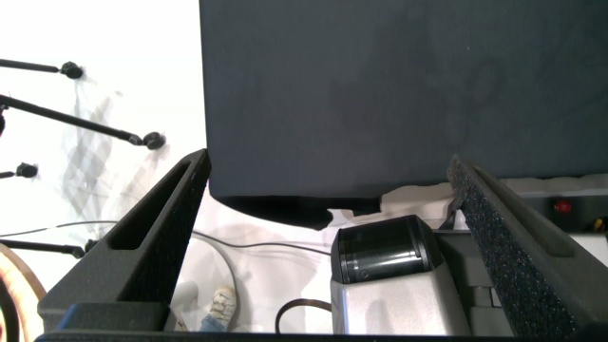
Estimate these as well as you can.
Query: how far behind the grey box at (389, 284), depth-wise, is the point at (305, 171)? (in millimeters)
Result: 170 mm
Query: how far behind the point at (256, 31), depth-wise, is the point at (96, 191)? (in millimeters)
Result: 1200 mm
Query: how far behind the point at (552, 20), depth-wise, is the point at (232, 303)? (in millimeters)
Result: 945 mm
Query: how far behind the point at (211, 31), depth-wise, is the point at (279, 299)? (in millimeters)
Result: 776 mm
Query: Estimate the distance that separates the point at (279, 299) and the point at (305, 171). (in millimeters)
Result: 984 mm
